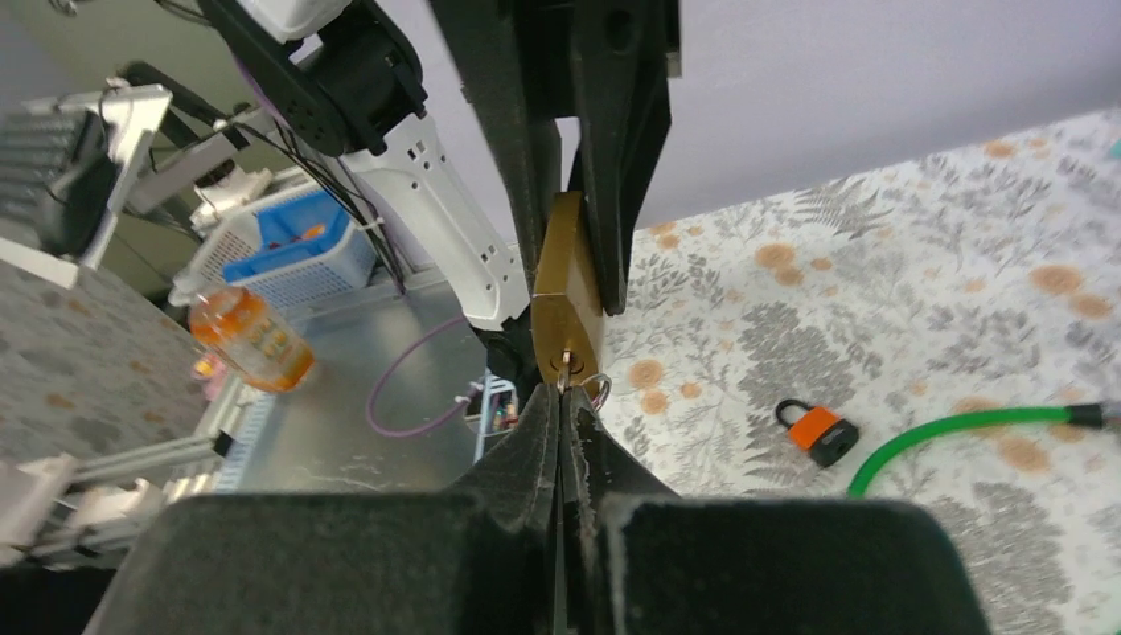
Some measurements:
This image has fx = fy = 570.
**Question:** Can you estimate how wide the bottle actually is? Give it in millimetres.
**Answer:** 88 mm

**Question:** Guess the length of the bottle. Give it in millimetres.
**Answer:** 191 mm

